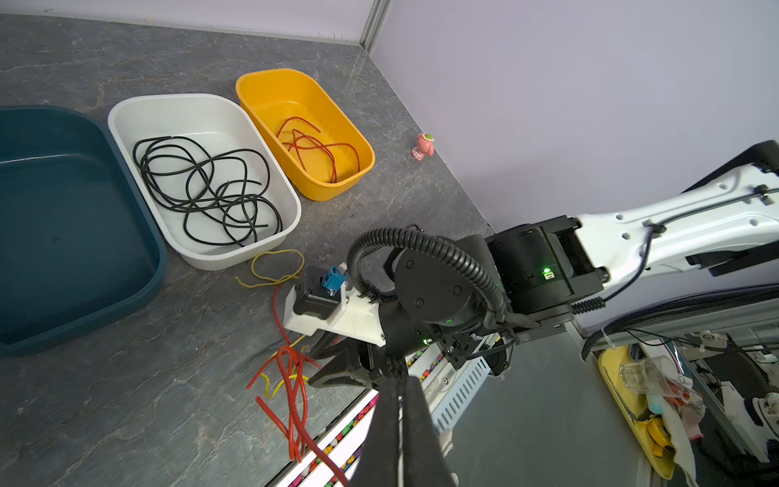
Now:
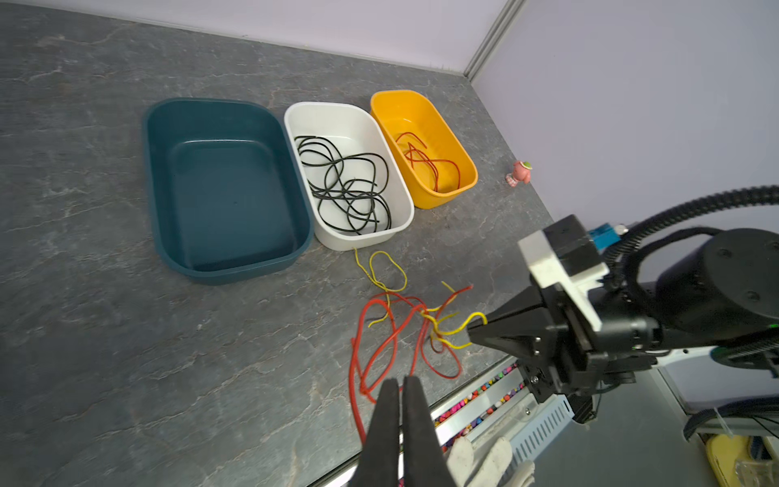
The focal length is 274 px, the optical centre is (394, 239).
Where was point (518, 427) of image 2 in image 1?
[438, 398]
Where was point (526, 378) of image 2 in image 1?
[443, 350]
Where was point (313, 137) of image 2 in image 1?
[167, 138]
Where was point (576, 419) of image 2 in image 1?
[492, 373]
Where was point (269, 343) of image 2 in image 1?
[132, 401]
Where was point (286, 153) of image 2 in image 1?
[117, 167]
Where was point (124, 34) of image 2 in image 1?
out of view
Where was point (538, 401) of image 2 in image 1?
[456, 368]
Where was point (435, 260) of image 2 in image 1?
[340, 254]
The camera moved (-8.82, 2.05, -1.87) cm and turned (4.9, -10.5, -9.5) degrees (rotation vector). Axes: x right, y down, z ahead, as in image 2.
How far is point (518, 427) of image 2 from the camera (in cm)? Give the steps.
In image 1: (438, 398)
Lens distortion: small, but non-square pixels can throw off triangulation
Depth by eye ≈ 42.9 cm
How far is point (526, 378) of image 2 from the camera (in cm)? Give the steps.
In image 1: (443, 350)
Lens distortion: small, but non-square pixels can throw off triangulation
Depth by eye ≈ 47.0 cm
